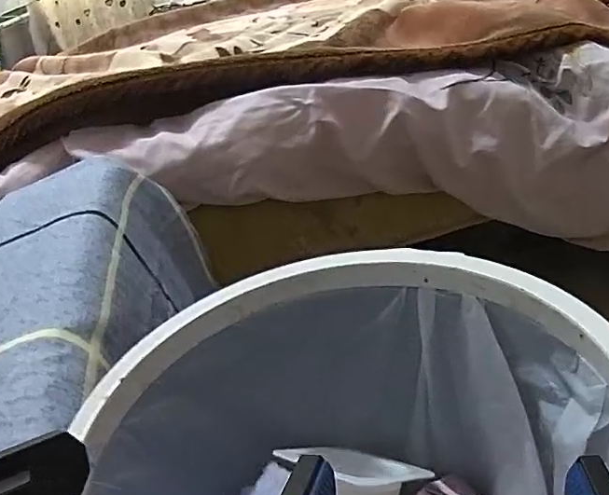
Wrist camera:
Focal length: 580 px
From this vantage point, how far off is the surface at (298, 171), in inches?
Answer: About 27.1 in from the camera.
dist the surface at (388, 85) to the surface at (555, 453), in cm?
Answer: roughly 54.1 cm
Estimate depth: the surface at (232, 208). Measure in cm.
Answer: About 70.6 cm.
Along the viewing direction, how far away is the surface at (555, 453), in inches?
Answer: Roughly 9.1 in.
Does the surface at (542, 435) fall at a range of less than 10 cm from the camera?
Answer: No.
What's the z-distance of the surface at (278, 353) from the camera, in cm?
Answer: It's about 28.8 cm away.
